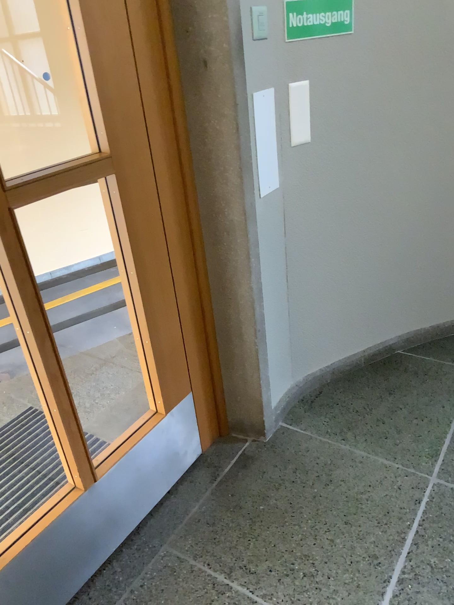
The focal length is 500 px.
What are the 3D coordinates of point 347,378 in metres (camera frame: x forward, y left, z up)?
(2.34, -0.57, -0.38)

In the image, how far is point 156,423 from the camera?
175 centimetres

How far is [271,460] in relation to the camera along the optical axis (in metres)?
1.94

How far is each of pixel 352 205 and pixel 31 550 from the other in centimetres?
165

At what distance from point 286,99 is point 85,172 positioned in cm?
78

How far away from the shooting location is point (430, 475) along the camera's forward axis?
1772mm

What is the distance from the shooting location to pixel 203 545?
5.38 feet

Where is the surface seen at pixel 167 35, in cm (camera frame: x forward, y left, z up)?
(142, 16, 74)

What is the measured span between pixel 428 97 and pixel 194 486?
5.85 ft

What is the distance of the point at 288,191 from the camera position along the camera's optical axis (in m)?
1.85

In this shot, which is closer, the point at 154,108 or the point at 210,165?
the point at 154,108

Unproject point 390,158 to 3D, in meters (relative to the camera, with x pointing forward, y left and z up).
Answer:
(2.06, -0.67, 0.56)

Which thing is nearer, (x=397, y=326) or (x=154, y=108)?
(x=154, y=108)

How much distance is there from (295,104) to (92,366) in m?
1.67

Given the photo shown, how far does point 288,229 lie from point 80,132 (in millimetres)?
875

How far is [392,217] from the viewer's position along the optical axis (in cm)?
219

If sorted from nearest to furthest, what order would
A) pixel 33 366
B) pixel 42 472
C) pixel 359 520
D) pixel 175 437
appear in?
pixel 33 366, pixel 359 520, pixel 175 437, pixel 42 472

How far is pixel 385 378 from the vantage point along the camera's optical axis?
7.62 feet

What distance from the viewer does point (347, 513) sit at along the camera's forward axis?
1.69 metres

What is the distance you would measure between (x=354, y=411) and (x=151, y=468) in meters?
0.91

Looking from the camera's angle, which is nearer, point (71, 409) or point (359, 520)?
point (71, 409)

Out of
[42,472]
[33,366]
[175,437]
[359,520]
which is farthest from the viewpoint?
[42,472]

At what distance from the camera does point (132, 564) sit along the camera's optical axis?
161 centimetres
